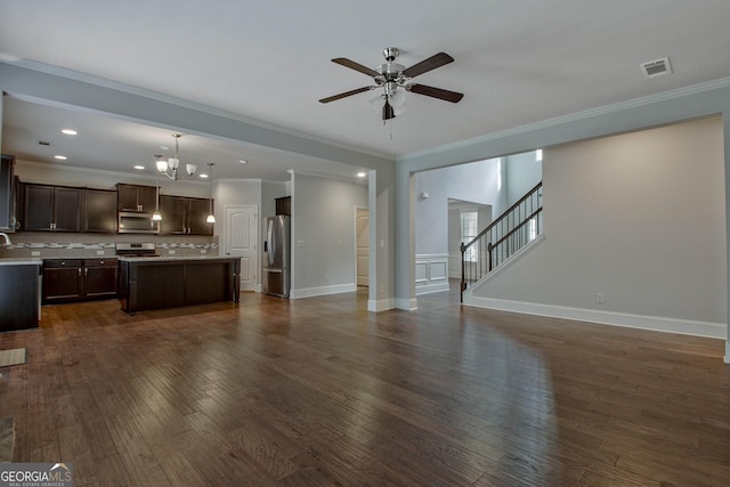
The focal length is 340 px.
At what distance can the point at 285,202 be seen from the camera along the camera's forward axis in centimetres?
812

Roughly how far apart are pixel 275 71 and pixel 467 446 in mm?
3288

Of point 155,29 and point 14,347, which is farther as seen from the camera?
point 14,347

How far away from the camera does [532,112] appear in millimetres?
4074

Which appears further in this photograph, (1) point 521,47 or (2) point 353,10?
(1) point 521,47

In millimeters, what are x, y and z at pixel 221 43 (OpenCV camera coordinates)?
(-1135, -1583, 2715)

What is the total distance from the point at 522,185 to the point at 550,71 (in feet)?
24.9

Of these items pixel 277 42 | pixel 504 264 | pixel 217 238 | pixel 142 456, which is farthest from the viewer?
pixel 217 238

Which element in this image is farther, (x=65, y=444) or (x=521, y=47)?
(x=521, y=47)

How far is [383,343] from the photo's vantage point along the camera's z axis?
3916mm

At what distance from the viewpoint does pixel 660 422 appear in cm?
217

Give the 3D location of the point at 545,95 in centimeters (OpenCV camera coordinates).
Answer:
(191, -156, 361)

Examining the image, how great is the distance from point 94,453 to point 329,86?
3.31m

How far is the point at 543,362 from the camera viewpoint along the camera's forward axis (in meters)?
3.29

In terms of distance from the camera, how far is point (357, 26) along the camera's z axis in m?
2.48

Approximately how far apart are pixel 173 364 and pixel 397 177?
4.54 m

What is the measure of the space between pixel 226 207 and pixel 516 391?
7.72m

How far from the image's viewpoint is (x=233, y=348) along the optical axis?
373 cm

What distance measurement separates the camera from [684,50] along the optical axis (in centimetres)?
278

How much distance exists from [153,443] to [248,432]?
507 mm

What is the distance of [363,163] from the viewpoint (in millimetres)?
5746

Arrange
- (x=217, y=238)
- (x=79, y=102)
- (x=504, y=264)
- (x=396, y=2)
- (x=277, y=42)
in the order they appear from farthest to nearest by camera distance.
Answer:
(x=217, y=238)
(x=504, y=264)
(x=79, y=102)
(x=277, y=42)
(x=396, y=2)

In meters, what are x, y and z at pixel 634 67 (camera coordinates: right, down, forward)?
(2.40, -1.56, 3.05)
